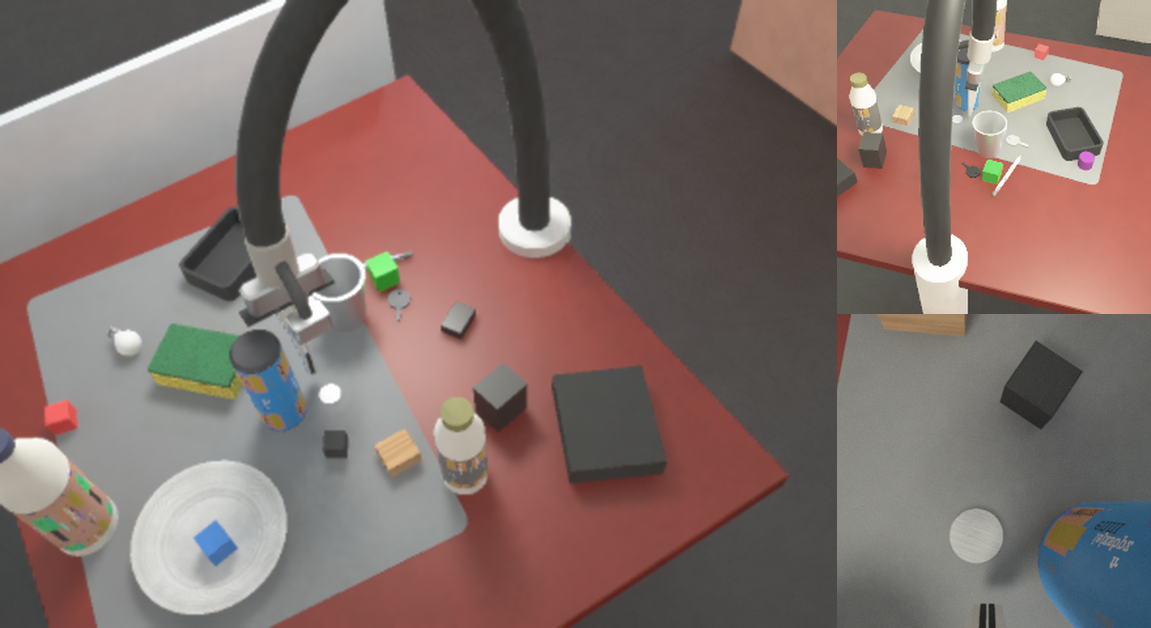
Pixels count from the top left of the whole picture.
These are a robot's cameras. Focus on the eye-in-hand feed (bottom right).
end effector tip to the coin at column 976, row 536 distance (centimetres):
3.1
